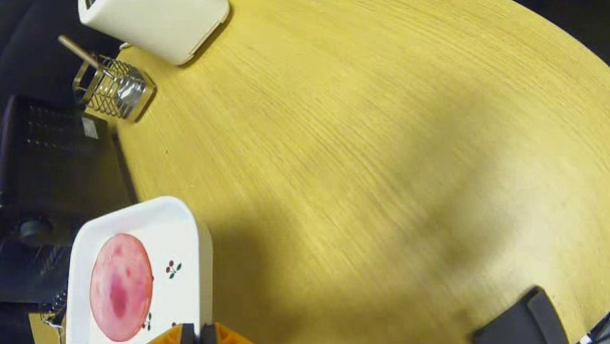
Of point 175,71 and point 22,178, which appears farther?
point 175,71

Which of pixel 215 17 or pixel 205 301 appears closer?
pixel 205 301

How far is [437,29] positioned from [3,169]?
46.3 centimetres

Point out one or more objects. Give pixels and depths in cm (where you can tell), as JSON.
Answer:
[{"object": "wooden table", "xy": [386, 150], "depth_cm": 26.3}, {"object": "black block", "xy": [521, 341]}, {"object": "white toaster", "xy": [153, 5], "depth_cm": 29.4}, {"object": "white square plate", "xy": [180, 226]}, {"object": "wire basket", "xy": [113, 88]}, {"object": "black toaster oven", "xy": [45, 165], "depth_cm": 29.2}]

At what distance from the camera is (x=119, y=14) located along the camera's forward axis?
0.919ft

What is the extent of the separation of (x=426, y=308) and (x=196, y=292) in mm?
176

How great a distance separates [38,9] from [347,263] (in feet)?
2.67

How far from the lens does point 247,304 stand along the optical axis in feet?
0.95

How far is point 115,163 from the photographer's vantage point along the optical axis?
0.41 m

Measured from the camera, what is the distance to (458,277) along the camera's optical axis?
0.21 m

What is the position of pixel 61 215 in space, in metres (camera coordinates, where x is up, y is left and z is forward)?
(-0.050, 0.250, 0.271)

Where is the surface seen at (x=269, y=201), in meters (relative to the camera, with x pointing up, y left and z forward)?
(-0.031, 0.032, 0.306)

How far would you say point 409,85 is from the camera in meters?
0.26

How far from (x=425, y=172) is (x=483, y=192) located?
0.05 meters

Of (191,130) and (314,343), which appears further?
(191,130)

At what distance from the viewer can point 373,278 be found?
0.24 metres

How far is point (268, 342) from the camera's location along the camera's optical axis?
0.883ft

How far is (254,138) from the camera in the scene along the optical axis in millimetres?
330
